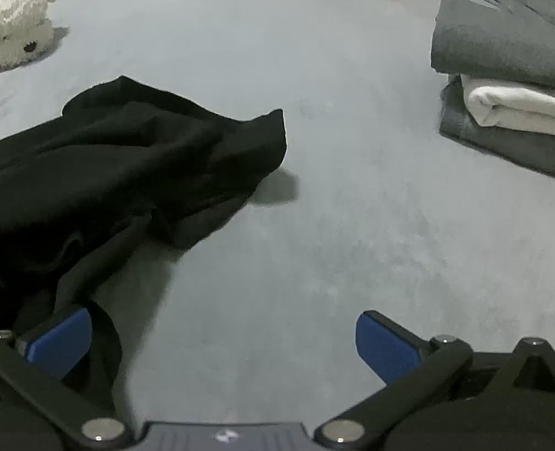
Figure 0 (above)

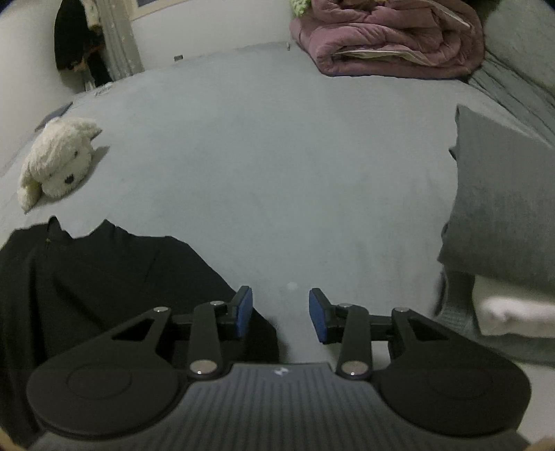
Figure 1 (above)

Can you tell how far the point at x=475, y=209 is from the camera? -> Along the camera's viewing axis, the point at x=475, y=209 is 102 millimetres out.
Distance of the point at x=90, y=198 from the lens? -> By my estimate, the point at x=90, y=198 is 310 millimetres from the camera.
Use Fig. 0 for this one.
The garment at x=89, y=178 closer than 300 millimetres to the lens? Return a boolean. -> True
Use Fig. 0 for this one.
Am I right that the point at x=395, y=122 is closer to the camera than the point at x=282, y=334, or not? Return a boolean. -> False
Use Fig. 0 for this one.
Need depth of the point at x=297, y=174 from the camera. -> In camera coordinates, the point at x=297, y=174 has a depth of 311 millimetres.
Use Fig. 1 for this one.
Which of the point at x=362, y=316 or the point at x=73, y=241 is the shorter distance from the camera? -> Of the two, the point at x=362, y=316 and the point at x=73, y=241, the one nearest the camera is the point at x=362, y=316.
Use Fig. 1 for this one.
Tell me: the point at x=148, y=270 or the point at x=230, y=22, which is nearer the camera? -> Of the point at x=148, y=270 and the point at x=230, y=22, the one in front from the camera's view is the point at x=148, y=270.
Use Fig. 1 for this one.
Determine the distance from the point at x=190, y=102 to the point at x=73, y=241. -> Going straight from the point at x=190, y=102 to the point at x=73, y=241 covers 393 millimetres.
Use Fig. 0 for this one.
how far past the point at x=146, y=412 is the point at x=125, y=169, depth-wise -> Behind the point at x=146, y=412, at a greater camera distance, sits the point at x=125, y=169, by 40 millimetres.
